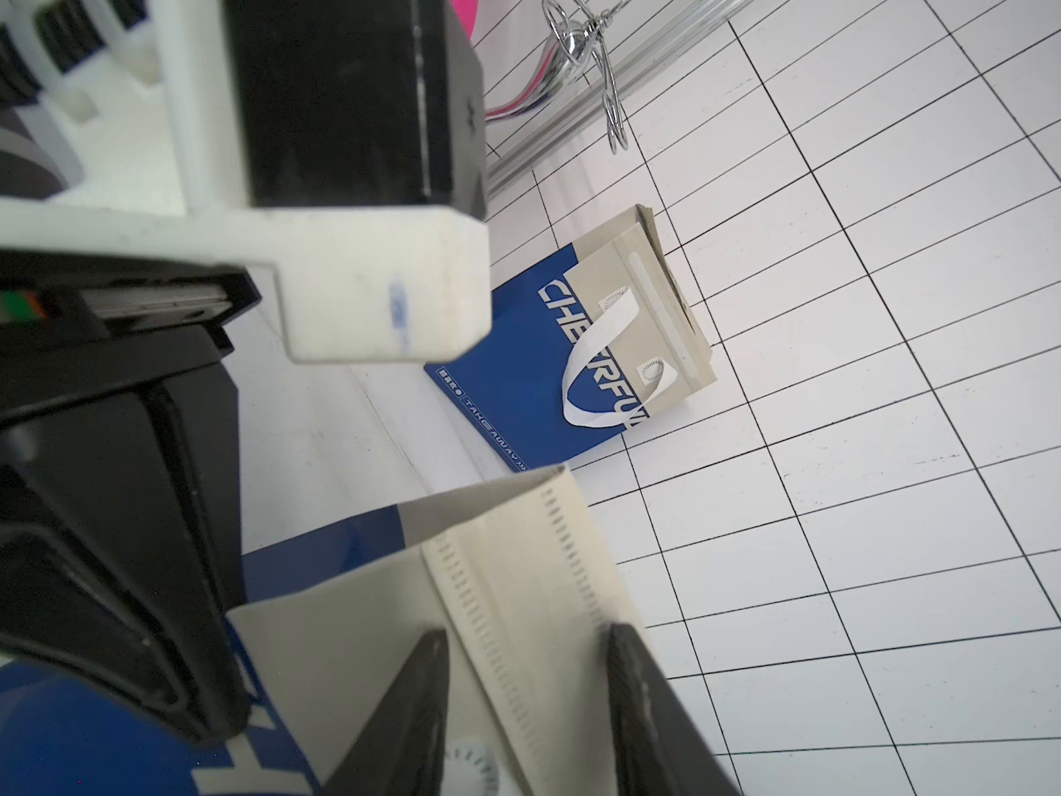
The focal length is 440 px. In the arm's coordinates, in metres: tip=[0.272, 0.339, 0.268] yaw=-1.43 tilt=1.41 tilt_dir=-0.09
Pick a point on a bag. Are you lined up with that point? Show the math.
Bag: pixel (348, 642)
Spot straight below the gripper: (529, 651)
Gap right in the image ≈ -0.022 m
Gap up in the image ≈ 0.002 m
Image right, in the arm's axes = (cos(yaw), sin(yaw)) = (cos(-1.43), sin(-1.43)) = (0.140, -0.990)
Image up, in the arm's axes = (-sin(yaw), cos(yaw)) = (0.990, 0.140)
Move = gap right · image right + gap up · image up = -0.022 · (0.140, -0.990) + 0.002 · (0.990, 0.140) = (-0.001, 0.022) m
Goal = tip + move = (0.272, 0.339) + (-0.001, 0.022) = (0.271, 0.361) m
Length of the move = √((-0.001)² + 0.022²) = 0.022 m
Lined up (within 0.02 m)? 0.022 ≥ 0.02, so no
